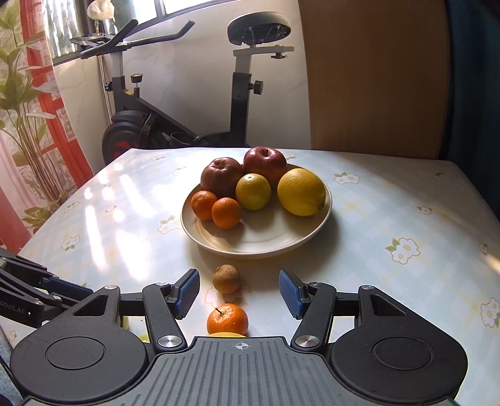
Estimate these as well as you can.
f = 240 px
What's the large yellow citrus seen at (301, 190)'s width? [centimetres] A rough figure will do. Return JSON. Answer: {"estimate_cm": 6}
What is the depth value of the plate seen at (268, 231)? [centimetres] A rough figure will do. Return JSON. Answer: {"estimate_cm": 28}
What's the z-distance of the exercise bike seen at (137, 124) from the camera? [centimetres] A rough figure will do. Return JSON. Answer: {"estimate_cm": 93}
